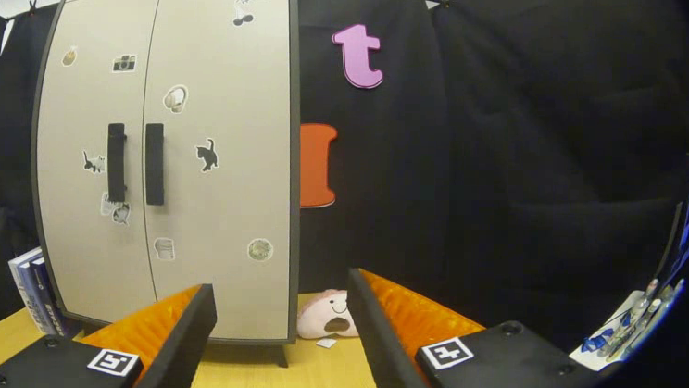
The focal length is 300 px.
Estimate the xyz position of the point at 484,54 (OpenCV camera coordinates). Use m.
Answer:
(0.631, -0.612, 1.011)

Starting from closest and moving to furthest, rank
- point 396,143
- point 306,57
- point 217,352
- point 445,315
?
point 445,315
point 217,352
point 306,57
point 396,143

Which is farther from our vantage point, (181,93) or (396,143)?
(396,143)

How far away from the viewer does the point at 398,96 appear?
1096 millimetres

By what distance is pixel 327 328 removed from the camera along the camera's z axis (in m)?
0.72

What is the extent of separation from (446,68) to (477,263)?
3.071 ft

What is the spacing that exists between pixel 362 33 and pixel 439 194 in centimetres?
78.6

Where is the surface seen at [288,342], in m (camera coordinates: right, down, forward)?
(-0.095, 0.362, 0.551)

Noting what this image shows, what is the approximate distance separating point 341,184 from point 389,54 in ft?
2.05

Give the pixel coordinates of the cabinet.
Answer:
(179, 139)

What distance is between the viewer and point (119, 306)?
0.43 metres

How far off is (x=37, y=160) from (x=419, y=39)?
1.41 metres

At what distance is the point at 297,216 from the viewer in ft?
1.66

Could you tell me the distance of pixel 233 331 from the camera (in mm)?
508

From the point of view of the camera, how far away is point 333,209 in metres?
1.05

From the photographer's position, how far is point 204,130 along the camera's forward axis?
0.43 meters

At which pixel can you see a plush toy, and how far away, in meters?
[328, 315], 0.717 meters

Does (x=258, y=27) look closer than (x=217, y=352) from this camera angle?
Yes

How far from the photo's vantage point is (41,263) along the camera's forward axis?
0.37 m
